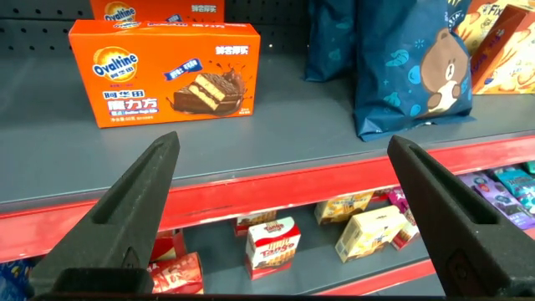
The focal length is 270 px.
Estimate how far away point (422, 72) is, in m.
0.314
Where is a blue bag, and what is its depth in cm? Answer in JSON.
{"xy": [410, 62], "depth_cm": 31.1}
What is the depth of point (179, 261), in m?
0.505
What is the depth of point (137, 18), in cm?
37.8
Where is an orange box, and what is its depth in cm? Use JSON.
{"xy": [163, 71], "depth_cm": 28.2}
